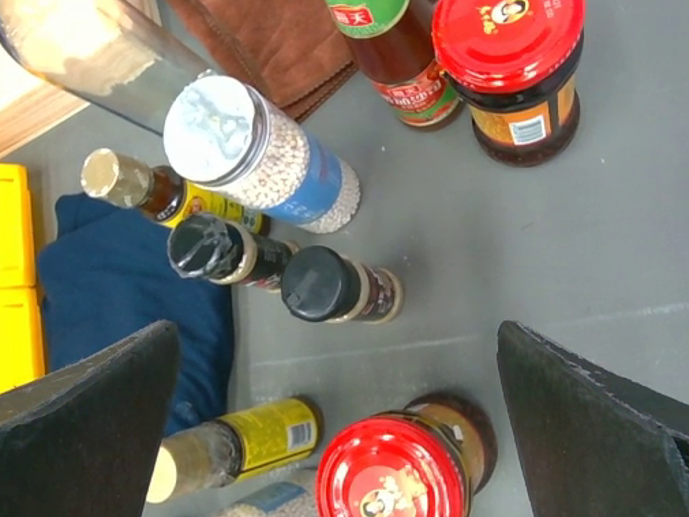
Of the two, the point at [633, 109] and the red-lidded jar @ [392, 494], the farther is the point at [633, 109].
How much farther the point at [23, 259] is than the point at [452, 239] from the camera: 116 mm.
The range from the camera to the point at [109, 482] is 105 mm.
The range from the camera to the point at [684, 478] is 67 mm.
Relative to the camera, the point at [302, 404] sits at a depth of 374 mm.
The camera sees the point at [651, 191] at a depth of 323 mm.
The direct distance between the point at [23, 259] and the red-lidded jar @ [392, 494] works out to 416 mm.
